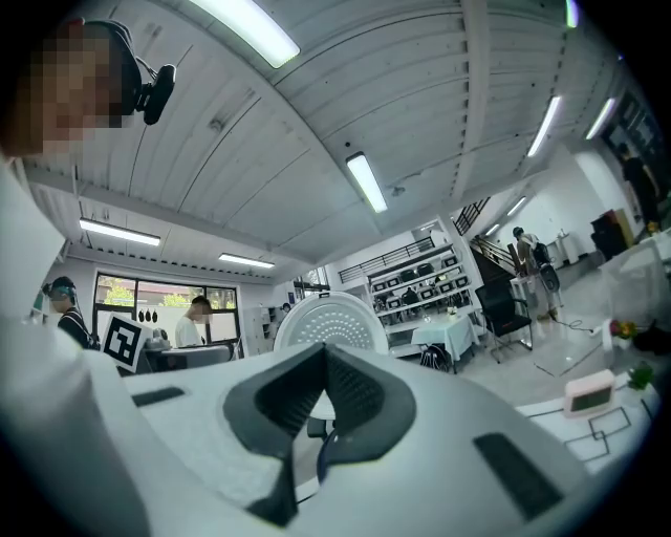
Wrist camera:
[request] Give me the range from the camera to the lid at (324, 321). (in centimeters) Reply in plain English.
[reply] The z-distance from the camera to the lid at (324, 321) is 34.5 cm.
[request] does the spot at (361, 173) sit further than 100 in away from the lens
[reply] no
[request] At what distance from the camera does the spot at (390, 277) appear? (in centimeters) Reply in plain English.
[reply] The range from the camera to the spot at (390, 277) is 303.0 cm.
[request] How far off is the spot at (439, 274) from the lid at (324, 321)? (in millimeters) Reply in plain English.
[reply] The Euclidean distance from the lid at (324, 321) to the spot at (439, 274) measures 3160 mm.
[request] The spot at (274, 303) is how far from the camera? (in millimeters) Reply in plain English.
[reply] The spot at (274, 303) lies at roughly 4643 mm from the camera.
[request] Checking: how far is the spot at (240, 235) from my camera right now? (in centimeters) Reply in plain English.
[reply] From the viewpoint of this photo, the spot at (240, 235) is 254.9 cm away.
